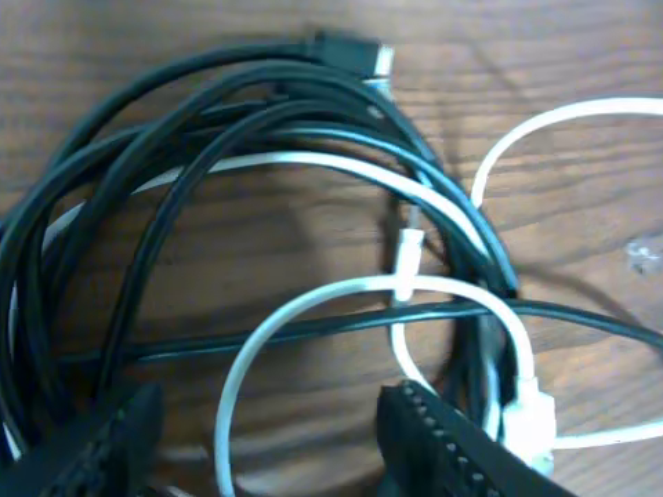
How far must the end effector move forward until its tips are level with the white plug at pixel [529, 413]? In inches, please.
0.9 inches along the approach axis.

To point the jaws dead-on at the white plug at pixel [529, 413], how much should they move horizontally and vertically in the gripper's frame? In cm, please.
The gripper should go 7.6 centimeters to the right and 2.7 centimeters down.

